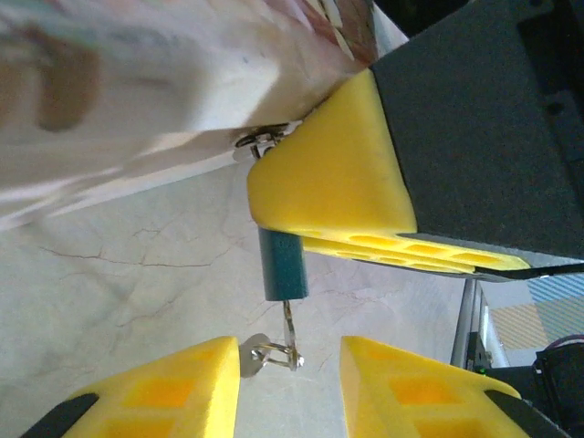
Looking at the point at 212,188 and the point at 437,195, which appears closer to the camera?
the point at 437,195

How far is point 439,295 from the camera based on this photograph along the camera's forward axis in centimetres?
42.1

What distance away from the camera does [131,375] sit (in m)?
0.07

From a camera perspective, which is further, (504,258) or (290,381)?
(290,381)

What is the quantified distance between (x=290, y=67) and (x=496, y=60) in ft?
0.14

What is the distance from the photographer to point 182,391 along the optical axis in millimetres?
72

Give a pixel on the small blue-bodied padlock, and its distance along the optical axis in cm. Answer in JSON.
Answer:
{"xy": [283, 265], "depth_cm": 8.7}

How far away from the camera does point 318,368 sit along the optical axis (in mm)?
184

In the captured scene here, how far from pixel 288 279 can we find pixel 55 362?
64 millimetres

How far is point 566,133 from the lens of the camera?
6.8cm

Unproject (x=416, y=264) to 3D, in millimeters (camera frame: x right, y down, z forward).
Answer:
(39, 13, 107)

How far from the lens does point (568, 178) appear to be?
0.07 metres

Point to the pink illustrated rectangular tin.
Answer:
(137, 82)

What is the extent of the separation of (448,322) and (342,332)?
0.26 m

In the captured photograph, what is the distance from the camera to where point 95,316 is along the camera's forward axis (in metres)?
0.10

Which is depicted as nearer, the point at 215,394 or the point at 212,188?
the point at 215,394

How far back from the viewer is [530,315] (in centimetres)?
65.4

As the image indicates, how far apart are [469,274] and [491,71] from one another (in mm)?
60

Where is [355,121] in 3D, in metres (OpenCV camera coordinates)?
(0.014, -0.020, 0.073)
